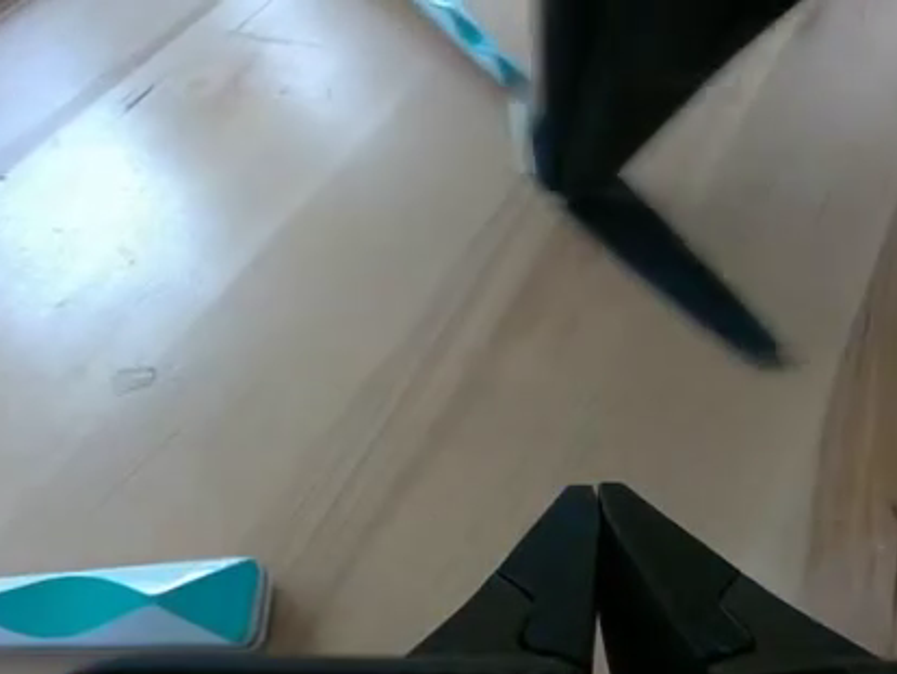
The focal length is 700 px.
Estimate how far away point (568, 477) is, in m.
0.136
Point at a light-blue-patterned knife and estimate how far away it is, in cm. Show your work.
Pixel: (193, 603)
Endpoints: (54, 575), (55, 649)
Span in the image = sqrt((55 - 54)**2 + (649 - 575)**2) = 74 px
Real span ~ 1.2 cm
Depth = focal length * real span / span in the image = 700 * 1.2 / 74 = 11.4 cm
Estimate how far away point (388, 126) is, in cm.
19.7
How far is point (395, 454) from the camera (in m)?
0.141
